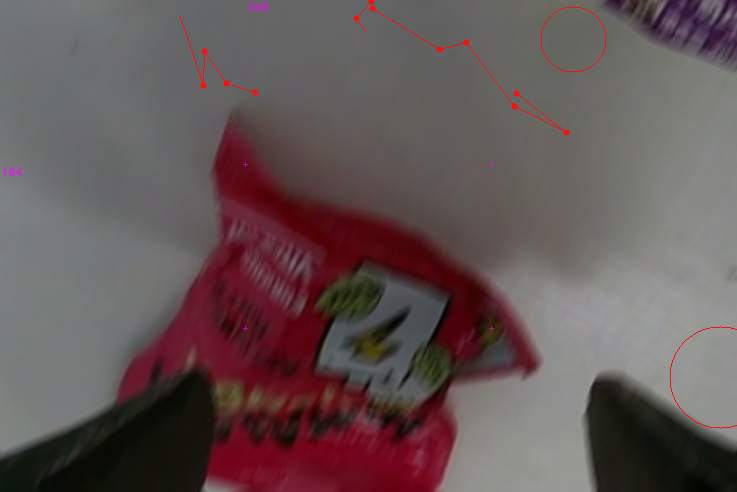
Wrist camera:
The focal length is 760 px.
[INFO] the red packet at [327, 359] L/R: Left
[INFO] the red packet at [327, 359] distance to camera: 0.16 metres
